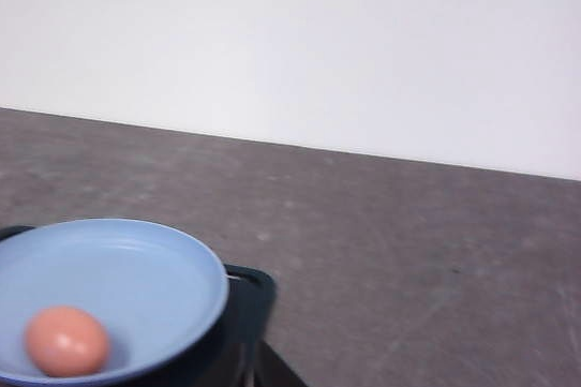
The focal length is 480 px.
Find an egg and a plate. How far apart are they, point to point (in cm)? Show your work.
Egg: pixel (64, 339), depth ≈ 29.4 cm
Plate: pixel (146, 278), depth ≈ 40.8 cm
Gap in the image plane ≈ 3.7 cm
Depth gap = 40.8 − 29.4 = 11.4 cm
Straight-line distance = √(gap in the image plane² + depth gap²) = √(3.7² + 11.4²) = 12.0 cm
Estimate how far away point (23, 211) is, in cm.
51.0
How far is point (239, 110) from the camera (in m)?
0.730
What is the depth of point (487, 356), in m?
0.369
